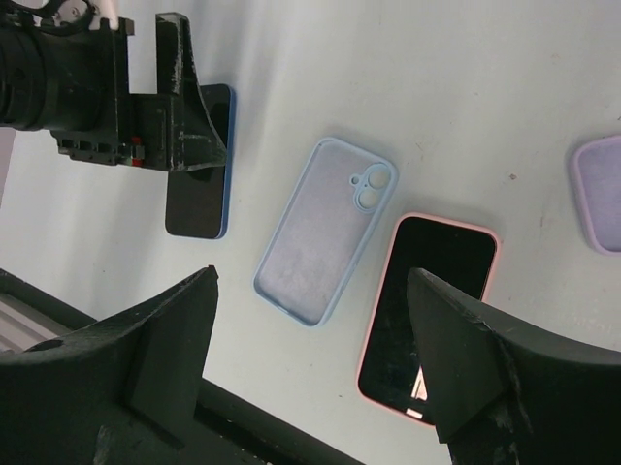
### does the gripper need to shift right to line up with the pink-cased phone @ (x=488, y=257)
yes

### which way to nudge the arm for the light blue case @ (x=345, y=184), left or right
right

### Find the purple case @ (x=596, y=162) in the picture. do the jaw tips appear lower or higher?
lower

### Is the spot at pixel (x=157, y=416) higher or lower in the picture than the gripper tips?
lower

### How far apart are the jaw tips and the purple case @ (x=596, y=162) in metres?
0.221 m

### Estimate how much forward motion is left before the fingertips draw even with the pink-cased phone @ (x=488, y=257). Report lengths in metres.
0.073 m

